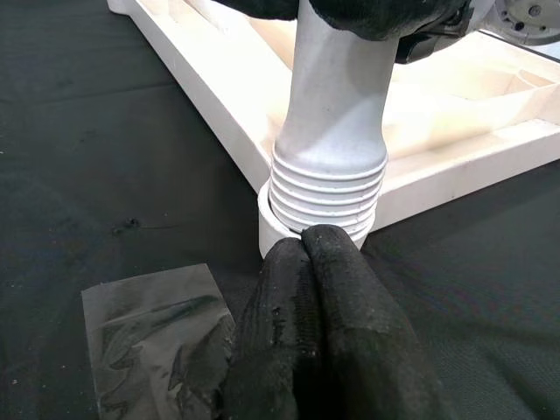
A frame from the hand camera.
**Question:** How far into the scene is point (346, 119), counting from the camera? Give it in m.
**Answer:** 0.124 meters from the camera.

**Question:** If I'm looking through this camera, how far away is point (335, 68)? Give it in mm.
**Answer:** Its depth is about 113 millimeters.

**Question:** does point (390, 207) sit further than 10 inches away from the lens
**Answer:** no

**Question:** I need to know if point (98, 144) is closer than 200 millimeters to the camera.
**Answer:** no

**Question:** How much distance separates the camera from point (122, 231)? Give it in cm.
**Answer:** Looks like 19.9 centimeters.

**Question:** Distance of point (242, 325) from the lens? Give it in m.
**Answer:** Estimated at 0.064 meters.

